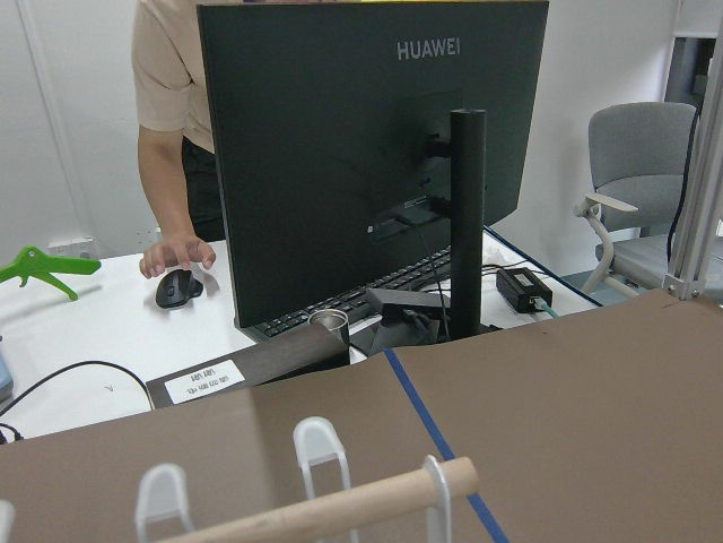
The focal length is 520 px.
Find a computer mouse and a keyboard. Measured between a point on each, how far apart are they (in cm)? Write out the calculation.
Computer mouse: pixel (179, 285), depth ≈ 91.0 cm
Keyboard: pixel (415, 276), depth ≈ 90.3 cm
Gap across the image ≈ 41.1 cm
Depth gap = 91.0 − 90.3 = 0.7 cm
Distance = √(gap across the image² + depth gap²) = √(41.1² + 0.7²) = 41.1 cm
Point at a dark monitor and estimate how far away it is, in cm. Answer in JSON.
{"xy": [332, 95], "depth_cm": 52.3}
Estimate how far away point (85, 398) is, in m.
0.69
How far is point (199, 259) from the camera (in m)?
0.95
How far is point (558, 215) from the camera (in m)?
2.15
